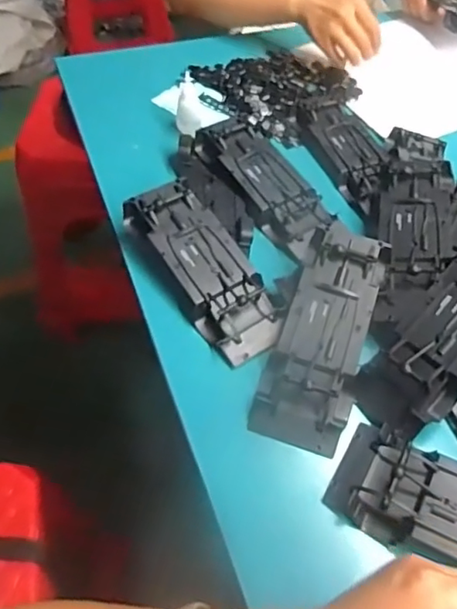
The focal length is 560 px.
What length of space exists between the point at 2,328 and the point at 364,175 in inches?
39.96

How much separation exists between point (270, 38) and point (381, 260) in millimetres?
469

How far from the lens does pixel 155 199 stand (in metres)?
0.54

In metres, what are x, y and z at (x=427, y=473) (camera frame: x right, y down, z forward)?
(0.150, 0.125, 0.420)

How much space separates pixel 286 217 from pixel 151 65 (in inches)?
13.23

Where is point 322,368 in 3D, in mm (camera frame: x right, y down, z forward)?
(80, 52, 467)

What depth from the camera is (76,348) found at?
130.8 centimetres

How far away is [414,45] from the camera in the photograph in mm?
810

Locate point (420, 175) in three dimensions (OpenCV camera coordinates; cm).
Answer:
(20.0, -13.6, 55.9)

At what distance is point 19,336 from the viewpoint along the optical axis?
133.6cm

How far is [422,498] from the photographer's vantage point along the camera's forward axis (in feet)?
1.34

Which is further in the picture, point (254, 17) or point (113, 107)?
point (254, 17)

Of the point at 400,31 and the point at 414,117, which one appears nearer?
the point at 414,117

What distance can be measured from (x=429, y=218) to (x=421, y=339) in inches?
5.36

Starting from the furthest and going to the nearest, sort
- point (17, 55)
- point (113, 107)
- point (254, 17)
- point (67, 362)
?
point (17, 55)
point (67, 362)
point (254, 17)
point (113, 107)

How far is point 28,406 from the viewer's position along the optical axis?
129.7 centimetres

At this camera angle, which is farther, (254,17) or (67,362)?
(67,362)

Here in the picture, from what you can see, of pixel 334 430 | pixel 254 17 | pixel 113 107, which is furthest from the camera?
pixel 254 17

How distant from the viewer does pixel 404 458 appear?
1.394 ft

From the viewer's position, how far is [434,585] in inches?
11.23

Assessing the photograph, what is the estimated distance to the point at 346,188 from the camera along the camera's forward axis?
24.47 inches

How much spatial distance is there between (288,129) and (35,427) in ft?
3.03

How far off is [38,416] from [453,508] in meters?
1.07
